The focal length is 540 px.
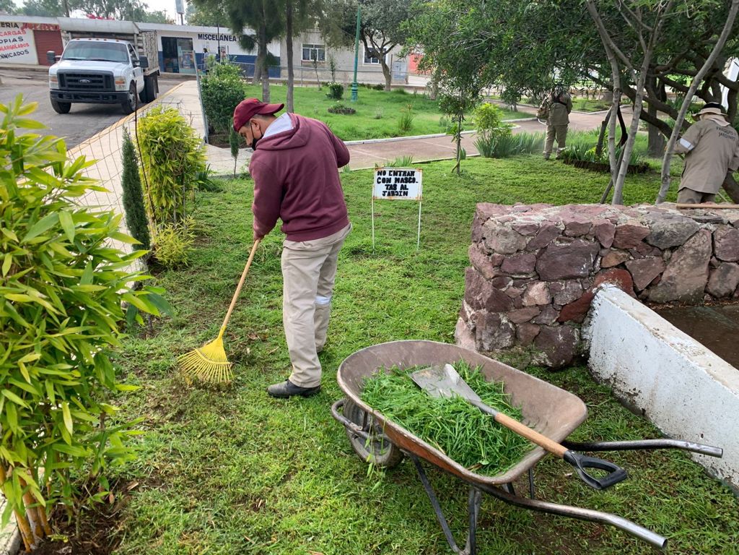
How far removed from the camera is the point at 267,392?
11.7 feet

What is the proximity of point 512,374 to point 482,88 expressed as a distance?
6.38 m

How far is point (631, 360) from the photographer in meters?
3.47

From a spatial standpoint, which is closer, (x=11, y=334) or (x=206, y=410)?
(x=11, y=334)

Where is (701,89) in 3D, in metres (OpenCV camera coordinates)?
(4.63, -2.62, 7.48)

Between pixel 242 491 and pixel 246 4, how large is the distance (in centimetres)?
1850

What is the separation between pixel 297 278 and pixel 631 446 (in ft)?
6.82

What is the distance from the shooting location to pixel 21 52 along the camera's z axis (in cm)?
3316

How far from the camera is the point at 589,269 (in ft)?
12.5

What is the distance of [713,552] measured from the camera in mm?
2506

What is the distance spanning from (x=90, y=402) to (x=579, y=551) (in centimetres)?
224

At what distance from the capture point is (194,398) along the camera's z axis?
343 cm

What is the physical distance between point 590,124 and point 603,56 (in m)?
13.4

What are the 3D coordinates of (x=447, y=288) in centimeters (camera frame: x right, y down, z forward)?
(76, 11, 523)

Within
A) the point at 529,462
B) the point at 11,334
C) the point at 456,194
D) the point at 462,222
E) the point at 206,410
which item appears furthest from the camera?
the point at 456,194

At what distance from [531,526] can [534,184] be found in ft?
25.0

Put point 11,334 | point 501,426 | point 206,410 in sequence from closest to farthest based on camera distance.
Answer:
point 11,334 < point 501,426 < point 206,410

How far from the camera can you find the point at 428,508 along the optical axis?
2.71 metres

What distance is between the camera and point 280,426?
3248 millimetres

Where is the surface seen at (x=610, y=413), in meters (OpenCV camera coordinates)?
(1.55, 0.88, 3.47)

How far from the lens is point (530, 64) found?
6449 mm

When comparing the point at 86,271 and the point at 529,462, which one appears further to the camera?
the point at 529,462
